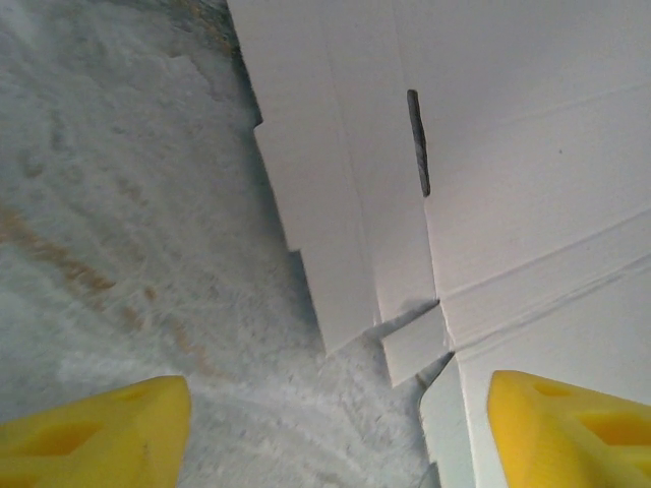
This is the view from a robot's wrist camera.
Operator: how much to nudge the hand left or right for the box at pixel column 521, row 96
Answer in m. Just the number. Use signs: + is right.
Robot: +0.077
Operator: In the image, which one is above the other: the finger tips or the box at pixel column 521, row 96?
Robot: The box at pixel column 521, row 96.
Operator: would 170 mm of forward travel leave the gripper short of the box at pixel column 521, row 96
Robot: No.
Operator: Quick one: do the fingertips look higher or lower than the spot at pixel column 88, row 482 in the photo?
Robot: Higher.
